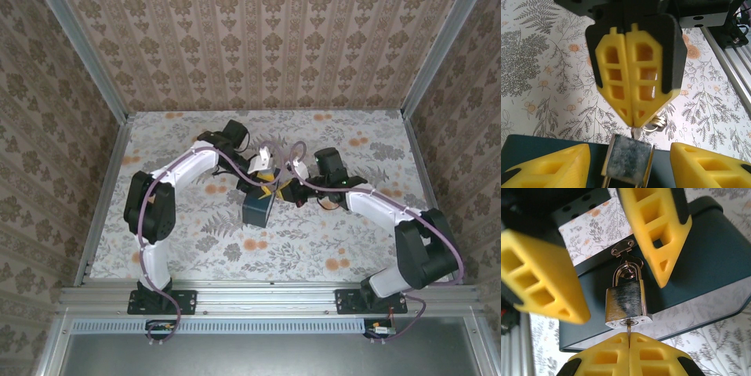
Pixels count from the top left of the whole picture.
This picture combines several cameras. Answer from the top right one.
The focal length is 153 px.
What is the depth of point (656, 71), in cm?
8.4
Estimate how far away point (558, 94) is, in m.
0.258
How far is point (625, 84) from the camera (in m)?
0.092
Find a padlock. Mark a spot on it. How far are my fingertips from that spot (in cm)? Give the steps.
Where the fingertips would meet: pixel (630, 150), depth ≈ 9.4 cm
Padlock: pixel (626, 162), depth ≈ 9.3 cm
Forward = object depth − fingertip depth = 9.3 − 9.4 = -0.1 cm
Right of the fingertips ≈ -0.2 cm
Down from the fingertips ≈ 0.7 cm
Distance = √(forward² + right² + down²) = √((-0.1)² + (-0.2)² + 0.7²) = 0.7 cm
